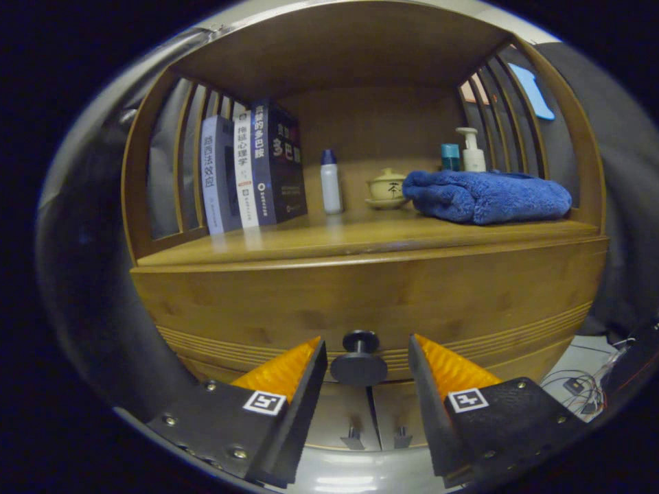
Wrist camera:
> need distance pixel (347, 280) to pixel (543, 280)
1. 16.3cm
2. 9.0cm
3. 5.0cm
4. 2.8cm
1
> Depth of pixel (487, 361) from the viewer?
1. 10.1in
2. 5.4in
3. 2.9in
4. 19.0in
2
